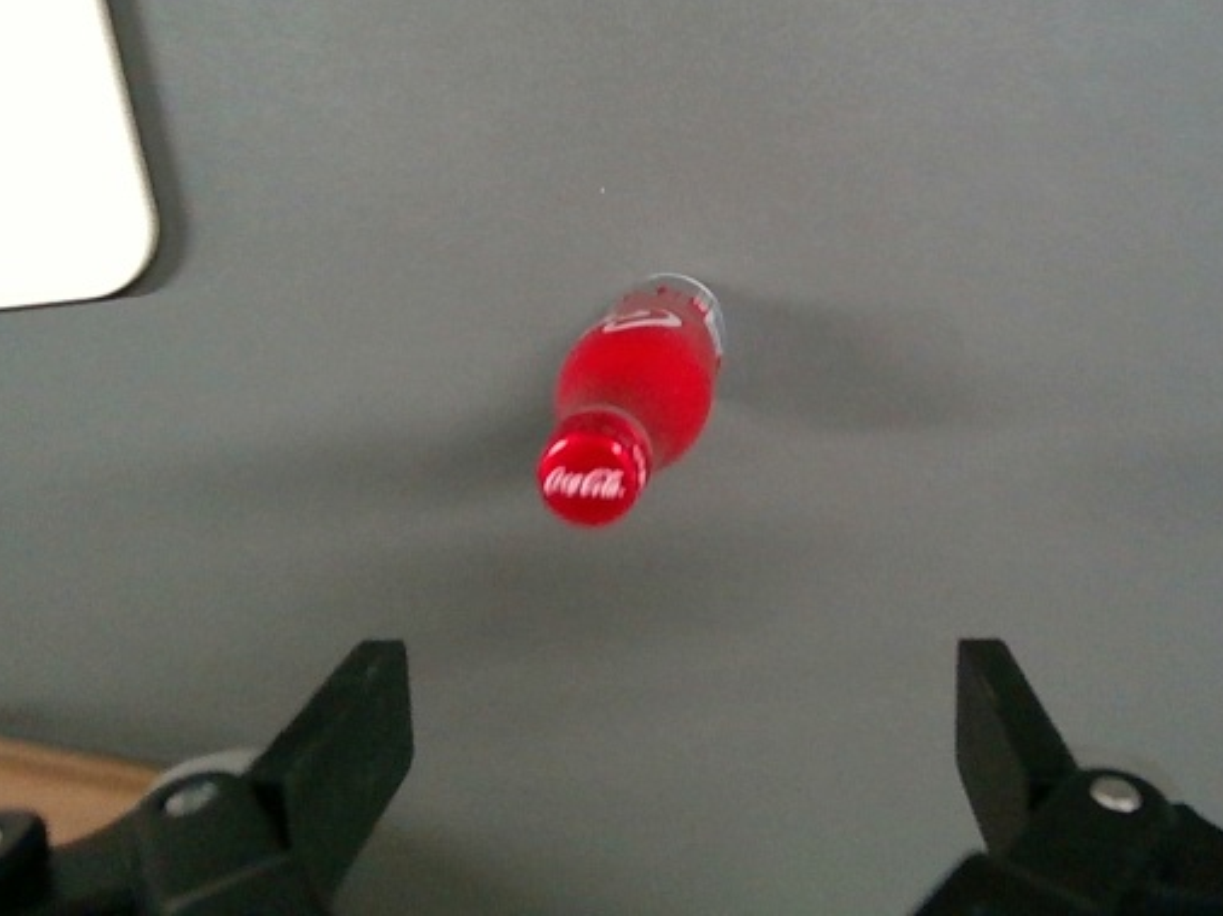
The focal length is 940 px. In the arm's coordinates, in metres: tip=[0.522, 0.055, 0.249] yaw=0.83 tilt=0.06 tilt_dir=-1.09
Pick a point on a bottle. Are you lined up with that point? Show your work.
Bottle: at (636, 378)
Where the gripper would land: (723, 351)
Gap right in the image ≈ -0.018 m
Gap up in the image ≈ 0.023 m, after correcting for the viewing angle (in raw pixels, the point is below the landing spot)
Image right, in the arm's axes = (cos(yaw), sin(yaw)) = (cos(0.83), sin(0.83)) = (0.675, 0.738)
Image up, in the arm's axes = (-sin(yaw), cos(yaw)) = (-0.738, 0.675)
Move = gap right * image right + gap up * image up = -0.018 * (0.675, 0.738) + 0.023 * (-0.738, 0.675) = (-0.029, 0.002) m
Goal = tip + move = (0.522, 0.055) + (-0.029, 0.002) = (0.493, 0.057) m
Distance to move = sqrt((-0.029)^2 + 0.002^2) = 0.029 m
Lined up (within 0.02 m)? 0.029 >= 0.02, so no
